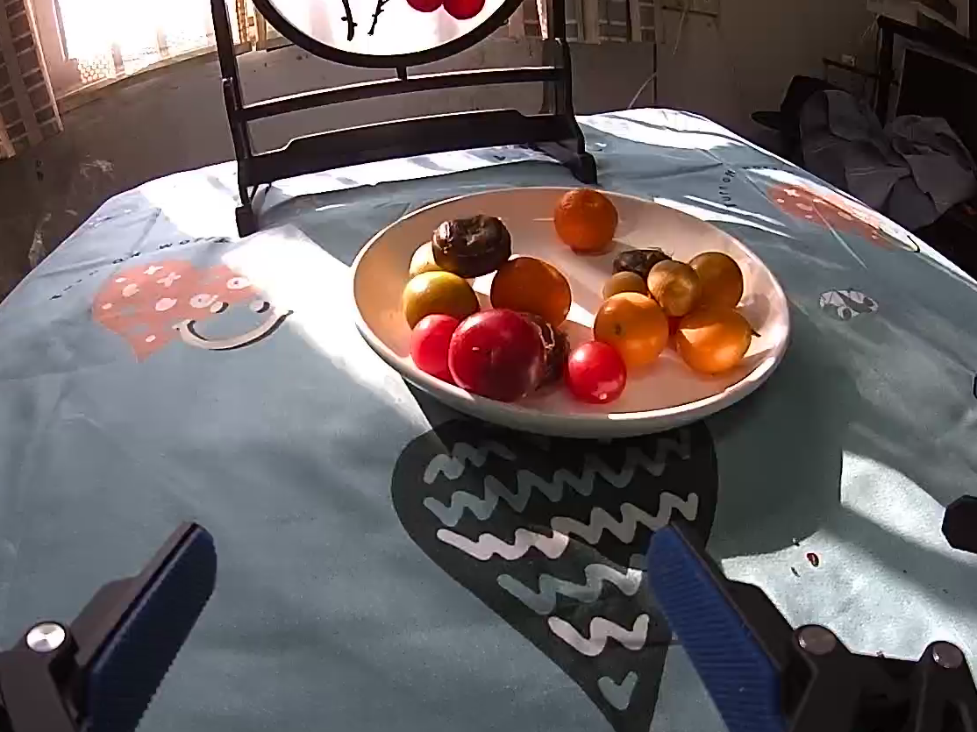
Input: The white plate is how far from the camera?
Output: From where the picture was taken, the white plate is about 9.8 inches away.
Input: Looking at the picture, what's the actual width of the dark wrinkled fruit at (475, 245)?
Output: The dark wrinkled fruit at (475, 245) is approximately 1.7 inches in width.
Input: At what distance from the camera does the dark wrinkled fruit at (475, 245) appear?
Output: Measured from the camera, the dark wrinkled fruit at (475, 245) is 11.0 inches away.
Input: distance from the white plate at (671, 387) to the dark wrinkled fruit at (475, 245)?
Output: Measured point to point, the white plate at (671, 387) and the dark wrinkled fruit at (475, 245) are 4.9 inches apart.
